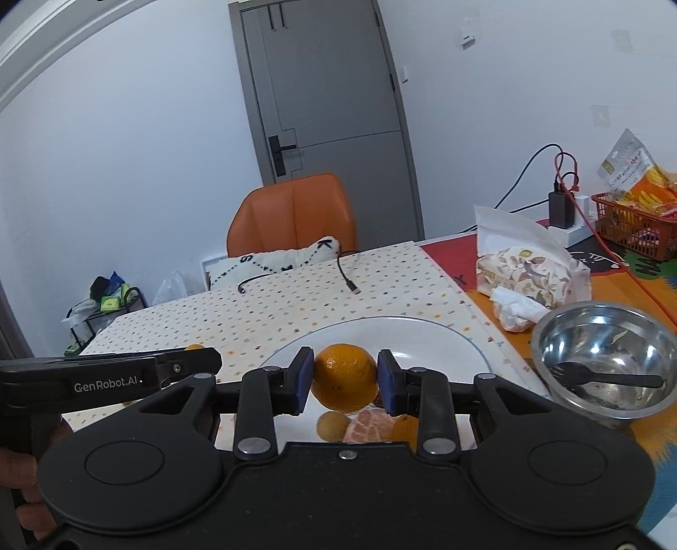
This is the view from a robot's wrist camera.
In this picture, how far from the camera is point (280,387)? 0.095m
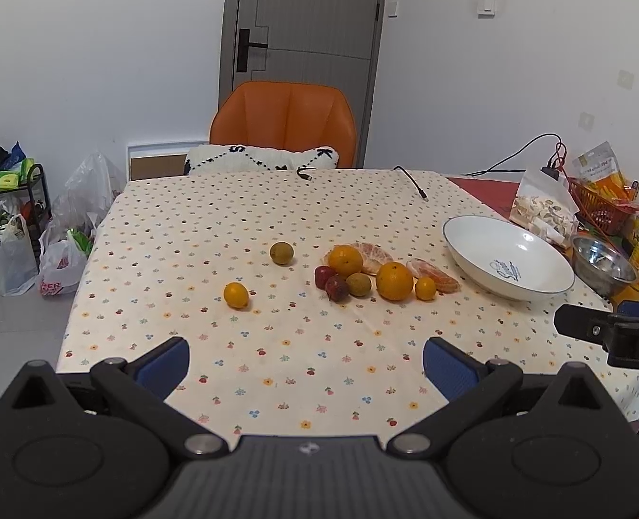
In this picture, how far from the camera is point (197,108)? 1.666m
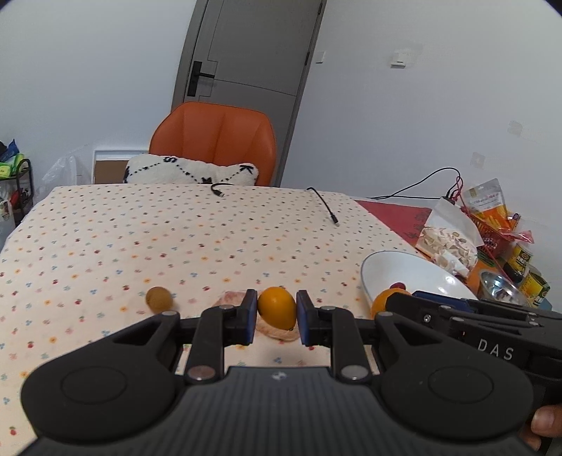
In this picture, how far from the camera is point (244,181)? 0.877m
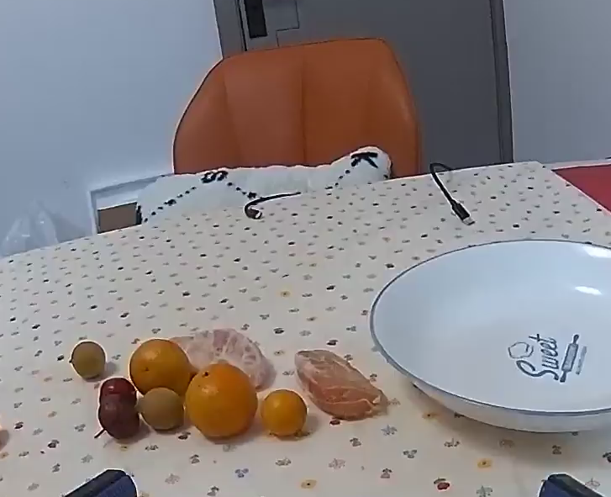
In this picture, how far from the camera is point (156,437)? 0.355m
